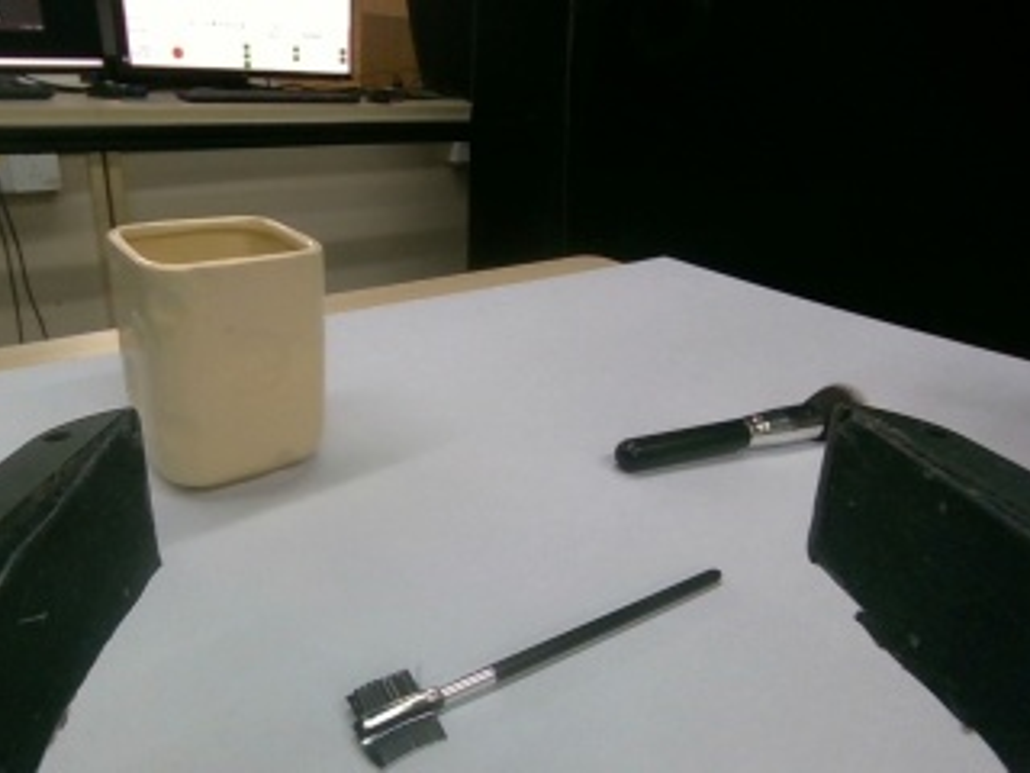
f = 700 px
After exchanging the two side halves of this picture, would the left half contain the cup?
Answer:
no
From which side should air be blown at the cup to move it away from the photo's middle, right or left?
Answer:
right
